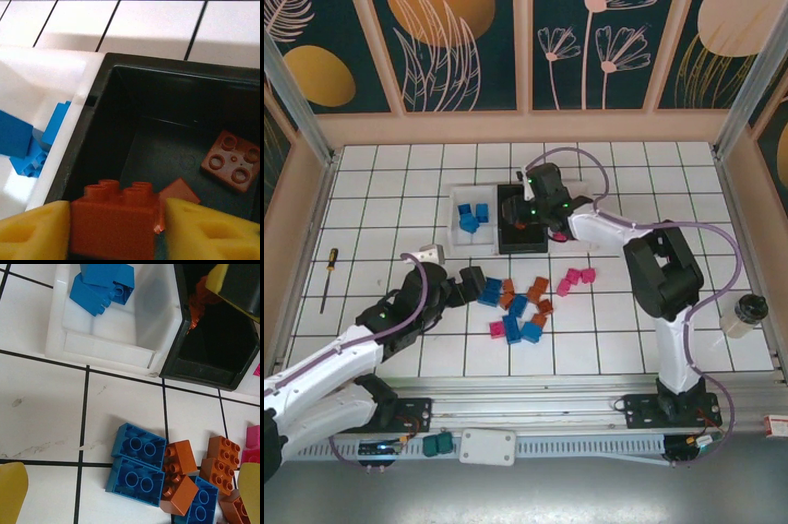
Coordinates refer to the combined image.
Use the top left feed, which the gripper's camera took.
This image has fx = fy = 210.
What translation of the gripper, in its own frame, lands the fingertips on the black tray at pixel <181, 94>?
1.6 inches right, then 1.4 inches up, then 2.3 inches forward

How far back from the lens is the orange-brown brick at pixel <113, 214>?
roughly 3.1 inches

